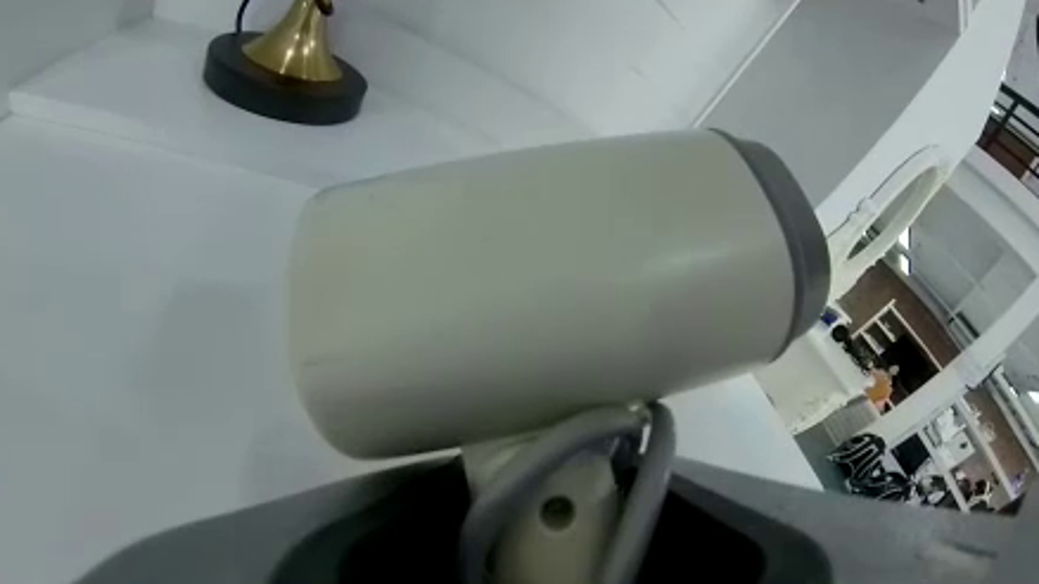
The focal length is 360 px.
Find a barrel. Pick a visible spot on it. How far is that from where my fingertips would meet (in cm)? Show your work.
Where the fingertips would meet: at (565, 447), depth ≈ 11.0 cm
Barrel: at (542, 293), depth ≈ 6.4 cm
Ahead = object depth − fingertip depth = 6.4 − 11.0 = -4.6 cm
Right of the fingertips ≈ -0.8 cm
Down from the fingertips ≈ -5.2 cm
Distance = √(ahead² + right² + down²) = √((-4.6)² + (-0.8)² + (-5.2)²) = 7.0 cm
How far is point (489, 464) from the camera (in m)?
0.07
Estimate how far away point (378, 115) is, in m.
0.29
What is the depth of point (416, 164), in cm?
27.0
